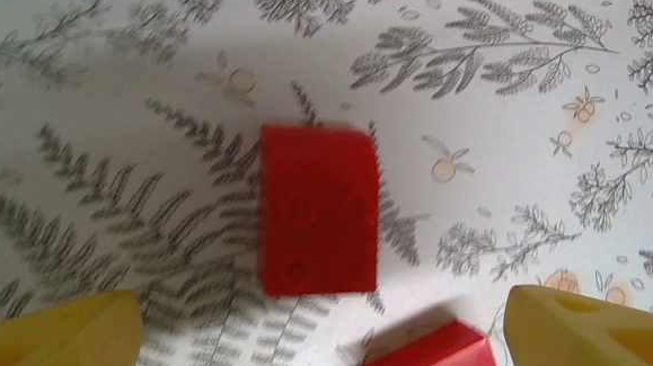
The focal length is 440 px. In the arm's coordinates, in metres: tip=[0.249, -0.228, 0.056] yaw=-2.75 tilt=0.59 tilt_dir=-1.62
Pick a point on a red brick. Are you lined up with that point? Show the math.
Red brick: at (318, 210)
Spot straight below the gripper: (298, 284)
Error right in the picture ≈ 0.006 m
Error up in the picture ≈ 0.019 m
Picture right, in the arm's axes = (cos(yaw), sin(yaw)) = (cos(-2.75), sin(-2.75)) = (-0.924, -0.382)
Picture up, in the arm's axes = (-sin(yaw), cos(yaw)) = (0.382, -0.924)
Move = error right × picture right + error up × picture up = 0.006 × (-0.924, -0.382) + 0.019 × (0.382, -0.924) = (0.002, -0.020) m
Target = tip + move = (0.249, -0.228) + (0.002, -0.020) = (0.251, -0.248) m
Distance to move = √(0.002² + (-0.020)²) = 0.02010 m
Lined up (within 0.02 m)? 0.02010 ≥ 0.02, so no
